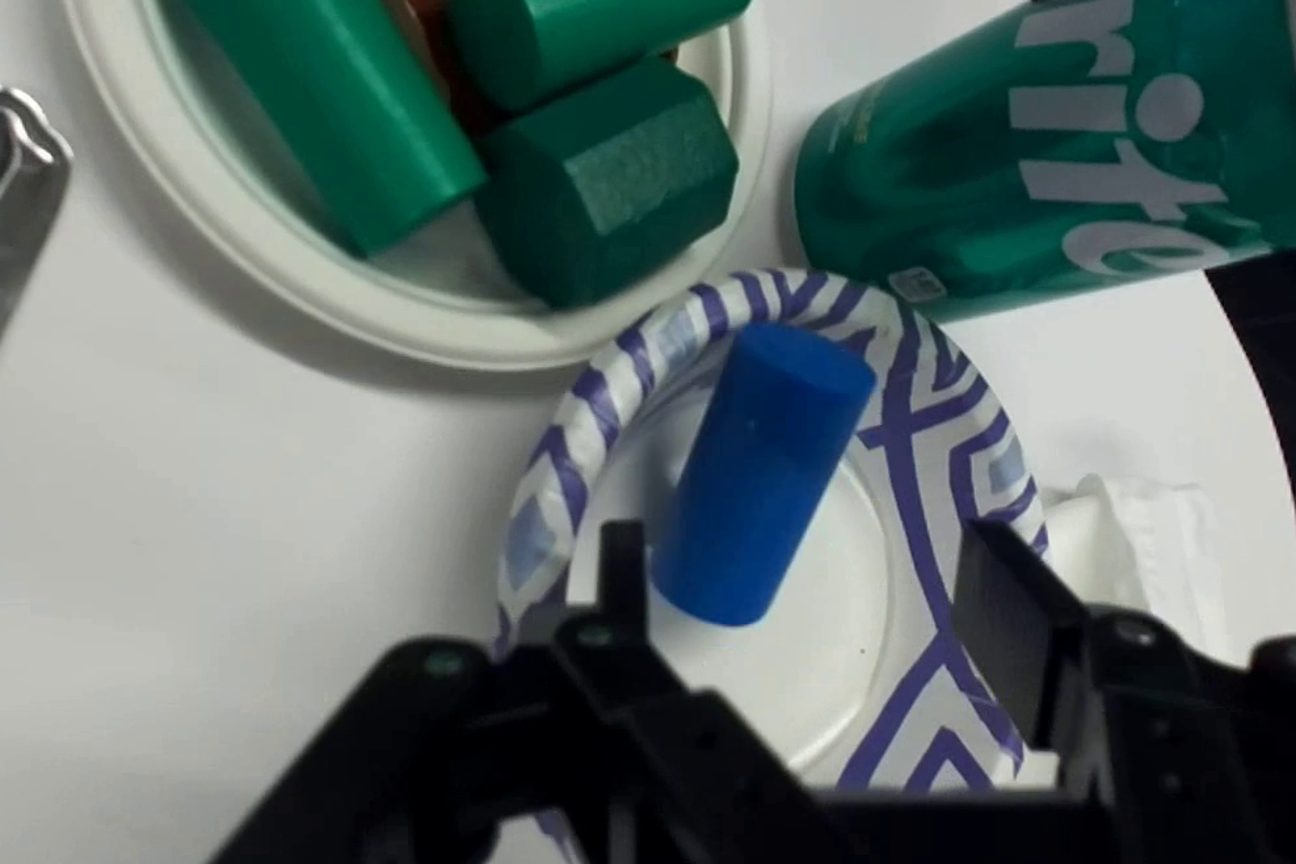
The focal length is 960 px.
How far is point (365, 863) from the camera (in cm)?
8.5
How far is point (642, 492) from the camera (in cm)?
22.3
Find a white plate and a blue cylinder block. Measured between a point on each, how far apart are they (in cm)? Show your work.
White plate: pixel (356, 316), depth ≈ 18.3 cm
Blue cylinder block: pixel (762, 472), depth ≈ 19.2 cm
Offset across the image ≈ 8.4 cm
Depth offset = 19.2 - 18.3 = 0.9 cm
Total distance = √(offset across the image² + depth offset²) = √(8.4² + 0.9²) = 8.4 cm
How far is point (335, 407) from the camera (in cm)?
19.2
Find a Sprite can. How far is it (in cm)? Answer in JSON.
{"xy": [1038, 167], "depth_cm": 19.0}
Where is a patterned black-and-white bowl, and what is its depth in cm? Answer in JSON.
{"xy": [933, 434], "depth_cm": 24.1}
